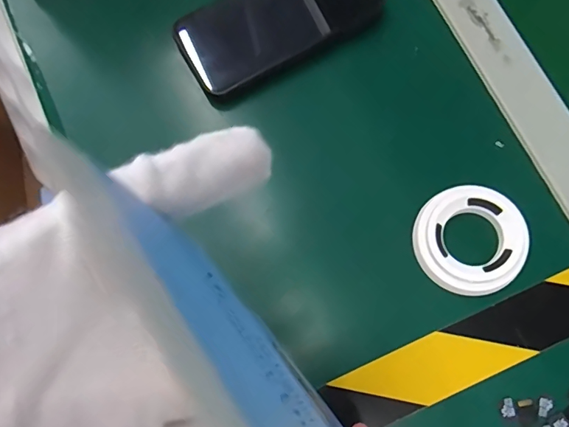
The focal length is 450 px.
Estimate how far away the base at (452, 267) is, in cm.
29.1
